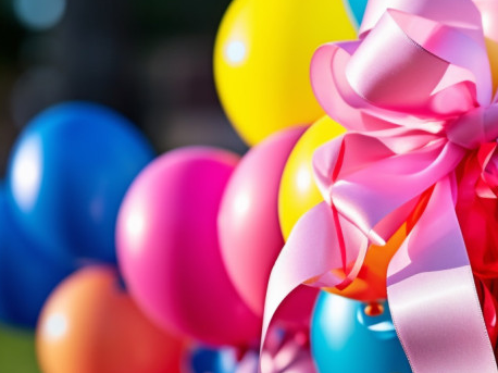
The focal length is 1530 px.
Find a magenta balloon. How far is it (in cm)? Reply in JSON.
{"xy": [182, 247], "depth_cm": 121.5}
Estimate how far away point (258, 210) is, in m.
1.14
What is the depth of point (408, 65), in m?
0.96
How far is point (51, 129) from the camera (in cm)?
141.5
